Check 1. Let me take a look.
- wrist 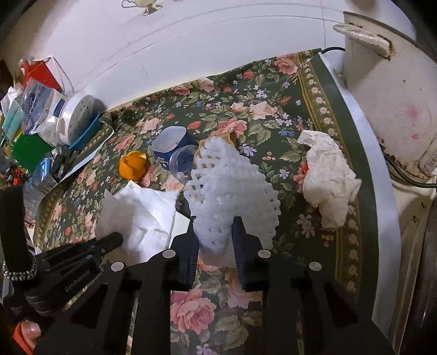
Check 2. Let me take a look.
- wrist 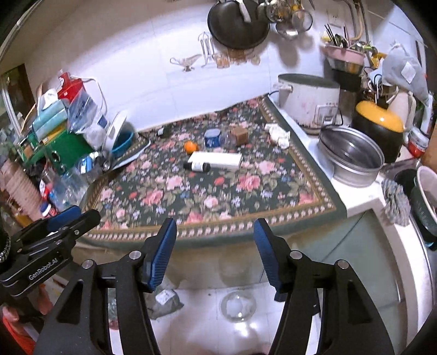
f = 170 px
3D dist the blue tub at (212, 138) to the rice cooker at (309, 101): 34 cm.
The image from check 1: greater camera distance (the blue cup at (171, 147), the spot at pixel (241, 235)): The blue cup at (171, 147).
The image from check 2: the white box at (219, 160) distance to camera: 47 cm.
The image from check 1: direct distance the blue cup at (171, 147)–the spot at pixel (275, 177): 14 cm.
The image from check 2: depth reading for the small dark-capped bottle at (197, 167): 46 cm.
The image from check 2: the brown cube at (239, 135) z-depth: 48 cm.
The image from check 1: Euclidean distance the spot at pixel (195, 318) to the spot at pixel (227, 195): 14 cm.
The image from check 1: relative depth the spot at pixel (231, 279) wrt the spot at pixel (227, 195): 4 cm.
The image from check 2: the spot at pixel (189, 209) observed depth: 38 cm.
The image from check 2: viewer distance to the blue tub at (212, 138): 53 cm.
